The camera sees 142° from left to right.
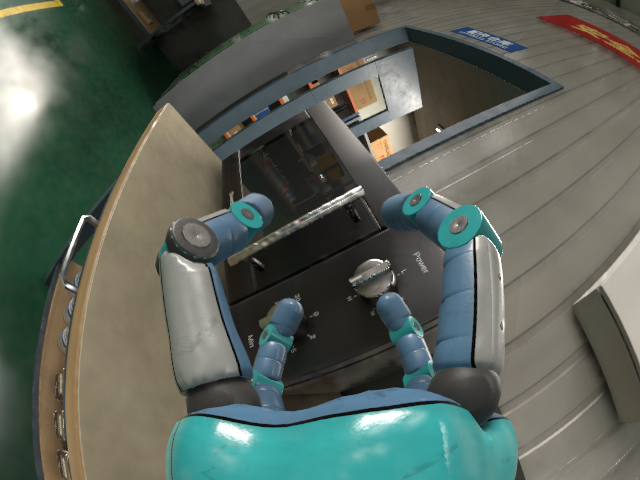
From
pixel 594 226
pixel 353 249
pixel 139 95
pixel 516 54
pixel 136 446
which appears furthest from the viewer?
pixel 139 95

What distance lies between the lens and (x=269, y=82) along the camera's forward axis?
185.1 centimetres

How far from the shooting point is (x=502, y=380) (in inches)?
16.19

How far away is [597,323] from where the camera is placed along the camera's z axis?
0.300m

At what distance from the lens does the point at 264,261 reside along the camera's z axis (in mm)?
318

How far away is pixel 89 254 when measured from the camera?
0.593 ft

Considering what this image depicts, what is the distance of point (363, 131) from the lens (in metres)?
2.327

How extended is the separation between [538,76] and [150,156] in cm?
155.6

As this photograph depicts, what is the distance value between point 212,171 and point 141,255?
307 mm

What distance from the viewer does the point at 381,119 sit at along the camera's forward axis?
2.262 metres

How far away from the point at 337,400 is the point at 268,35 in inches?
90.09

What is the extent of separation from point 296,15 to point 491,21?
5.310 feet

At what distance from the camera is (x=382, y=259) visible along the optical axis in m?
0.255

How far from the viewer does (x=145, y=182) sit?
0.272m

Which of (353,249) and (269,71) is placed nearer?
(353,249)

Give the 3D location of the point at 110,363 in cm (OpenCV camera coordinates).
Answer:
(-16.0, 9.4, 13.5)

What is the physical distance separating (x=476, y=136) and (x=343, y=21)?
171.0cm

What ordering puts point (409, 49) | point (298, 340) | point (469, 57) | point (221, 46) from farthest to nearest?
point (221, 46)
point (409, 49)
point (469, 57)
point (298, 340)

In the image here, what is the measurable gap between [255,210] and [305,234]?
0.218 m

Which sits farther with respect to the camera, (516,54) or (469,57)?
(469,57)

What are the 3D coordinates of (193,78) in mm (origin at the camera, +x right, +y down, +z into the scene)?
(-1036, -1322, 1647)

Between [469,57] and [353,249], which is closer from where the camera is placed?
[353,249]

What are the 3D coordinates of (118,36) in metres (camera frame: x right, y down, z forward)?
(-1.916, -1.935, 1.351)
